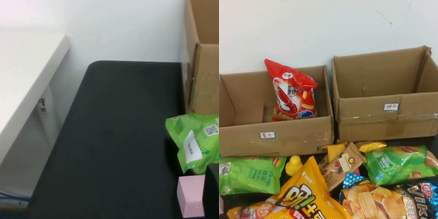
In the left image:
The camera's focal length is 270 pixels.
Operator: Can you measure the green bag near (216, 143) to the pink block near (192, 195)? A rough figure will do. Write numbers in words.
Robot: Sixty-one millimetres
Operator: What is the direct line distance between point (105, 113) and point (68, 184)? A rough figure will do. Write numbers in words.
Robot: One hundred forty-eight millimetres
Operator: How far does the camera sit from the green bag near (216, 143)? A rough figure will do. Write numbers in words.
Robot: Two hundred ninety-six millimetres
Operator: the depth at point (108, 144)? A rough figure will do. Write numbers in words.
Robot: Three hundred ninety-eight millimetres
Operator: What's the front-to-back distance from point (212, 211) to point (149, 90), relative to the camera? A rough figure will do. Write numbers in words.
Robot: Four hundred eight millimetres
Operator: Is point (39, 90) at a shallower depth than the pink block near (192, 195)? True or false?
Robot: False
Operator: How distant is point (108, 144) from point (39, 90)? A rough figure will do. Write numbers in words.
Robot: One hundred fifty-three millimetres
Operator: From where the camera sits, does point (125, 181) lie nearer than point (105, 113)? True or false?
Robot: True
